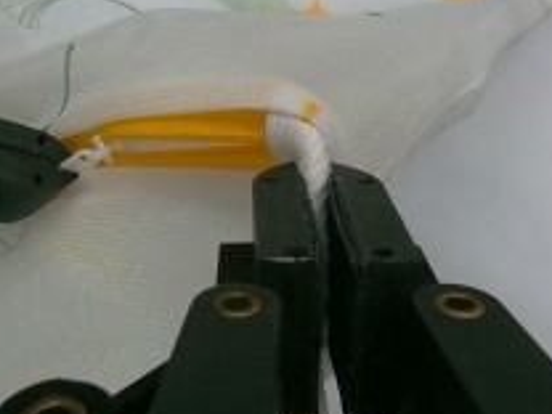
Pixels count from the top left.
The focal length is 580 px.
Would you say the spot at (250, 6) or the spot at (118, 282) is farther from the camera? spot at (250, 6)
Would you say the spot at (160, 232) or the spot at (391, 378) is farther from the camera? spot at (160, 232)
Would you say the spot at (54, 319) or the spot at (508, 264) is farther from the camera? spot at (508, 264)
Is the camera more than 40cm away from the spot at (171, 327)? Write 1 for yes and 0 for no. 0
